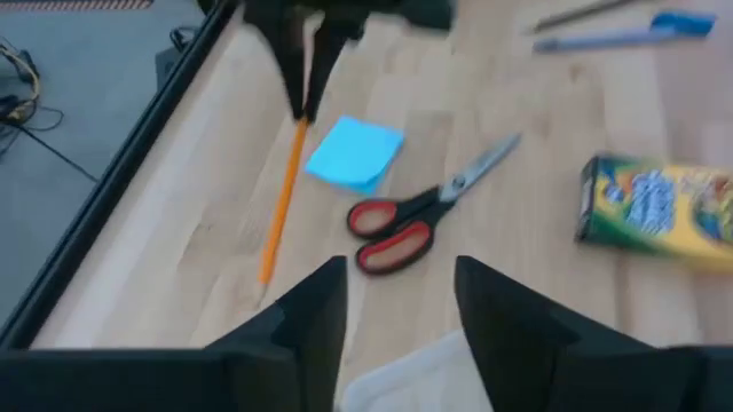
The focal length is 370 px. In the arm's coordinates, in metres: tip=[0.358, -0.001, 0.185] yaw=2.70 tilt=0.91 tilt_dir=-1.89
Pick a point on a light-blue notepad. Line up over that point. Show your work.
Light-blue notepad: at (349, 161)
Where the gripper would land: (426, 368)
Offset right in the image ≈ -0.059 m
Offset up in the image ≈ 0.191 m
Image right, in the arm's axes = (cos(yaw), sin(yaw)) = (cos(2.70), sin(2.70)) = (-0.904, 0.427)
Image up, in the arm's axes = (-sin(yaw), cos(yaw)) = (-0.427, -0.904)
Move = offset right × image right + offset up × image up = -0.059 × (-0.904, 0.427) + 0.191 × (-0.427, -0.904) = (-0.028, -0.198) m
Goal = tip + move = (0.358, -0.001) + (-0.028, -0.198) = (0.330, -0.199) m
Distance to move = √((-0.028)² + (-0.198)²) = 0.200 m
Lined up before moving (within 0.02 m)? 0.200 ≥ 0.02, so no
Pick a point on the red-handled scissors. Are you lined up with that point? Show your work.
Red-handled scissors: at (395, 223)
Where the gripper would land: (426, 368)
Offset right in the image ≈ -0.017 m
Offset up in the image ≈ 0.118 m
Image right, in the arm's axes = (cos(yaw), sin(yaw)) = (cos(2.70), sin(2.70)) = (-0.904, 0.427)
Image up, in the arm's axes = (-sin(yaw), cos(yaw)) = (-0.427, -0.904)
Move = offset right × image right + offset up × image up = -0.017 × (-0.904, 0.427) + 0.118 × (-0.427, -0.904) = (-0.035, -0.114) m
Goal = tip + move = (0.358, -0.001) + (-0.035, -0.114) = (0.323, -0.115) m
Distance to move = √((-0.035)² + (-0.114)²) = 0.119 m
Lined up (within 0.02 m)? 0.119 ≥ 0.02, so no
